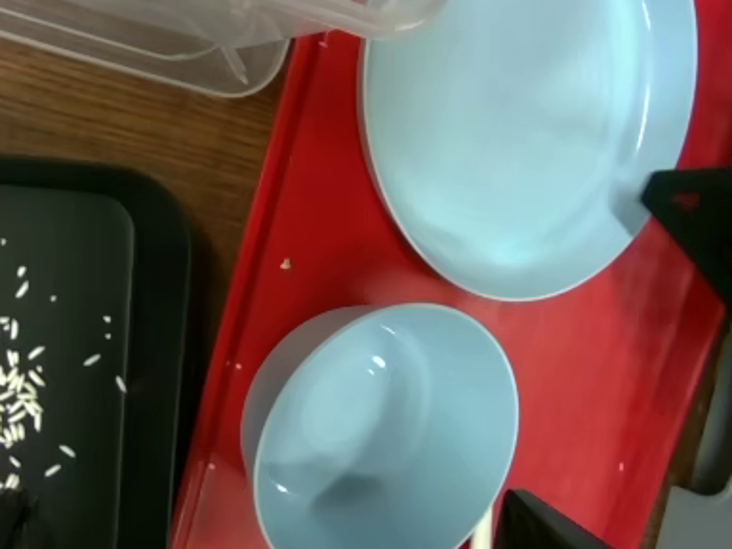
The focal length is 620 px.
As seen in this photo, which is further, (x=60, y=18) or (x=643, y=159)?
(x=643, y=159)

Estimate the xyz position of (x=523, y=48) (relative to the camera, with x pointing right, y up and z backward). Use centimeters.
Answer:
(6.8, 10.0, -29.2)

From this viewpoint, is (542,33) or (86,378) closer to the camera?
(86,378)

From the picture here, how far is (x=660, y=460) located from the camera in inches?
15.56

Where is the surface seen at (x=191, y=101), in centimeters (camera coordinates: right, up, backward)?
(-6.4, 6.4, -22.4)

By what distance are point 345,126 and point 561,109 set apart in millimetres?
114

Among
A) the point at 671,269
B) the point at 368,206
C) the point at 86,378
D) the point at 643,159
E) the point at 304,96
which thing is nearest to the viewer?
the point at 86,378

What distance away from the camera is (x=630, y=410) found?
0.386 m

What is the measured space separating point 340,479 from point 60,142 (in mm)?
185

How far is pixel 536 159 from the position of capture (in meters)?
0.308

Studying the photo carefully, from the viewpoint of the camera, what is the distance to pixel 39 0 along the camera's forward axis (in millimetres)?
187

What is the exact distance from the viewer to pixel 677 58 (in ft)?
1.052

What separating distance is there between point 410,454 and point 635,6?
232mm

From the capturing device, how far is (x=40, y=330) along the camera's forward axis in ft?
0.672

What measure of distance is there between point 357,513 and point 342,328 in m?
0.094

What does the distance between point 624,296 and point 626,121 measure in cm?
9.5

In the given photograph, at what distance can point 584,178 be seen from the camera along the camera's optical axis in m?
0.326

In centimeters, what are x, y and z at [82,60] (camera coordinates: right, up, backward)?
(-9.0, 6.8, -18.8)

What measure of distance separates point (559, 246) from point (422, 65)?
11.8 cm

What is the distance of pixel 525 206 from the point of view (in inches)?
12.22

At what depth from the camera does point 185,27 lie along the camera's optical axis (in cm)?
20.8

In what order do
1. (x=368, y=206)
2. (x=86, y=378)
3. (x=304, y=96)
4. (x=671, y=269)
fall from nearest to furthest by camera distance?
(x=86, y=378)
(x=304, y=96)
(x=368, y=206)
(x=671, y=269)

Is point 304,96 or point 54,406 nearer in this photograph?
point 54,406
